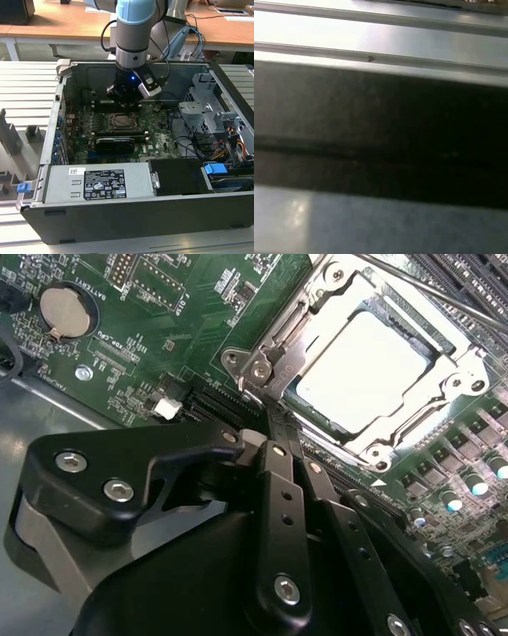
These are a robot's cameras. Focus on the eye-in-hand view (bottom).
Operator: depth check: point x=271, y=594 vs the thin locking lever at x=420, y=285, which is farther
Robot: thin locking lever at x=420, y=285
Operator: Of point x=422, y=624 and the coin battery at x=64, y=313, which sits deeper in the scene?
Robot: coin battery at x=64, y=313
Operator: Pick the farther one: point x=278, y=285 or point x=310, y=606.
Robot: point x=278, y=285
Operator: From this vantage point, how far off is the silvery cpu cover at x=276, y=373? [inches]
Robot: 5.5
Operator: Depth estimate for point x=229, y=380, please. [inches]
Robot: 6.0
